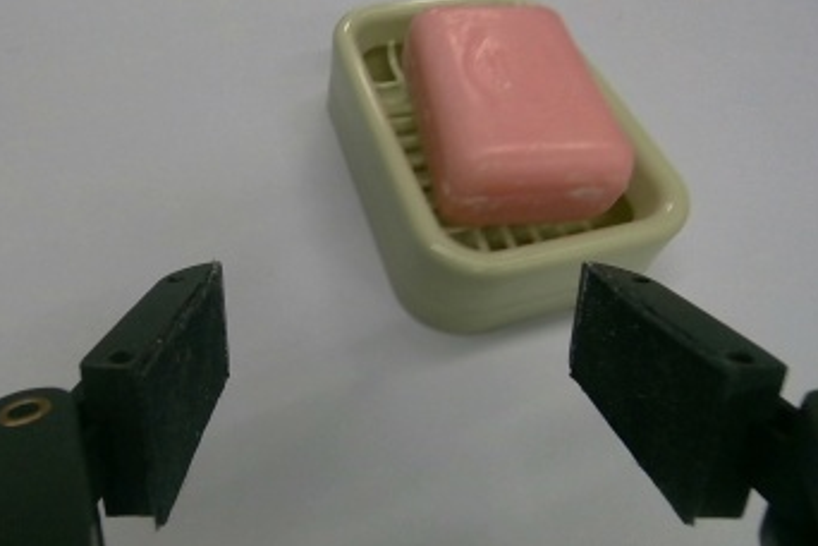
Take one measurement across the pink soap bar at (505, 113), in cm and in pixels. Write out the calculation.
Actual size ≈ 5.3 cm
Endpoints: (422, 133), (599, 92)
Size in pixels = √((599 − 422)² + (133 − 92)²) = 182 px
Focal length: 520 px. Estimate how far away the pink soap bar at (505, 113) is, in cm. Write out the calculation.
Distance = focal length × actual size / size in pixels = 520 × 5.3 / 182 = 15.1 cm
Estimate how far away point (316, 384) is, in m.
0.14
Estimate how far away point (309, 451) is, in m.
0.14
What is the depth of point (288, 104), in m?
0.21
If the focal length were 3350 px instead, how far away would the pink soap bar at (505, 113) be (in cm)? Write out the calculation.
Distance = focal length × actual size / size in pixels = 3350 × 5.3 / 182 = 97.6 cm
